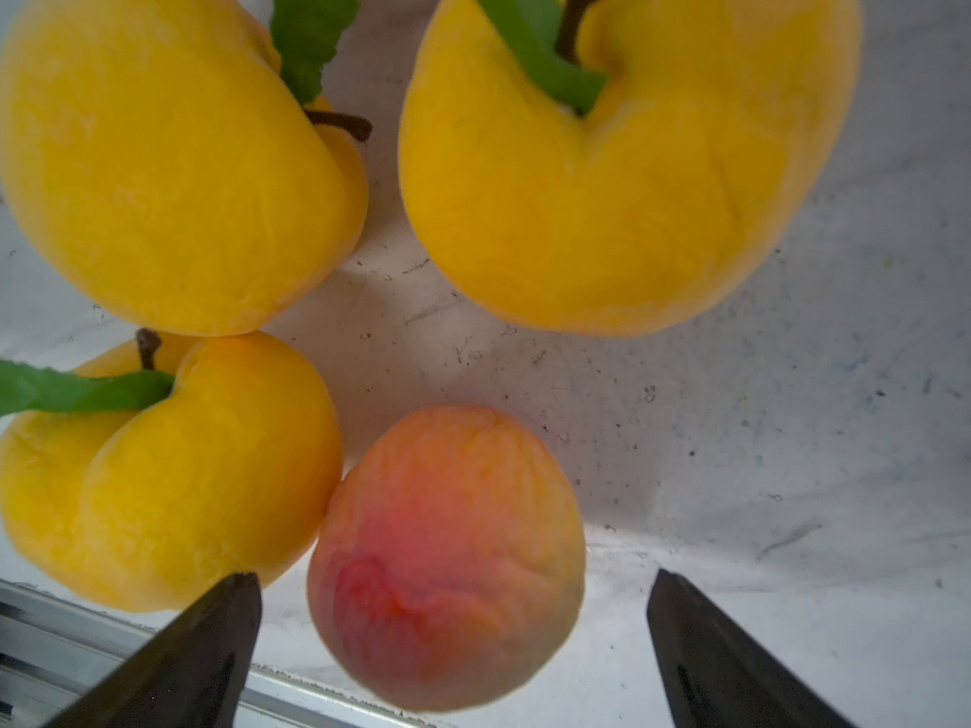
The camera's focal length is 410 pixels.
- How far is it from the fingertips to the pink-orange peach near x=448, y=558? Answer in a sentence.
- The straight-line distance between the gripper tips and the pink-orange peach near x=448, y=558 is 2.3 centimetres.
